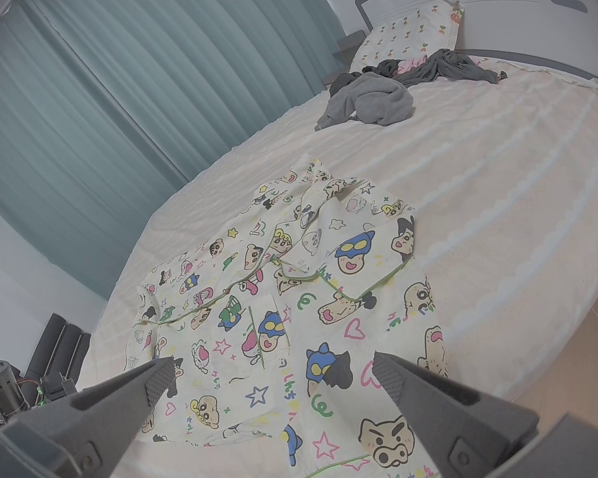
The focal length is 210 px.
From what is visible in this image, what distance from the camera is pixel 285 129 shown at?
0.911 m

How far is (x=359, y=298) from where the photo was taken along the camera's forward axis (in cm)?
20.9

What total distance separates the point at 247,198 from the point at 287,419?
50.7cm

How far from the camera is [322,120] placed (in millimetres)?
640

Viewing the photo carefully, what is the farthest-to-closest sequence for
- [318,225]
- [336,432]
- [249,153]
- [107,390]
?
1. [249,153]
2. [318,225]
3. [336,432]
4. [107,390]

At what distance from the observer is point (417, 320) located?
0.173 m

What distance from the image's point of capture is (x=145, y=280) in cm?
50.9

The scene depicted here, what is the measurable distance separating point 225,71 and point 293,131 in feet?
3.170

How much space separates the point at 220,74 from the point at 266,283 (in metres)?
1.562

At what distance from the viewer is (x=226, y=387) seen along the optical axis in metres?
0.204

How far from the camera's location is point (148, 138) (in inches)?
47.32

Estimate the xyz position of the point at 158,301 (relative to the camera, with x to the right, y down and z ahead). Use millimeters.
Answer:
(-337, 150, 423)

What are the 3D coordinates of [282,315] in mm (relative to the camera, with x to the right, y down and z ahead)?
(-18, 91, 241)

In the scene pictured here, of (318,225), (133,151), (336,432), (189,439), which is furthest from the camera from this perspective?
(133,151)

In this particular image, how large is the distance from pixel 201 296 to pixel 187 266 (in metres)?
0.143

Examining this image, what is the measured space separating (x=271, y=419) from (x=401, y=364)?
0.165 metres

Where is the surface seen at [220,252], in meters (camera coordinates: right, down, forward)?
(-0.167, 0.028, 0.431)

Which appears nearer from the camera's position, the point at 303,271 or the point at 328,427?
the point at 328,427

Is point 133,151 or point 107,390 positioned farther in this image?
point 133,151

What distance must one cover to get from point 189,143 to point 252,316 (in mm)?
1519

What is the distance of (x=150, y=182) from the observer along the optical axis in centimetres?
136.2

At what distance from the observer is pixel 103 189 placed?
123.6 centimetres
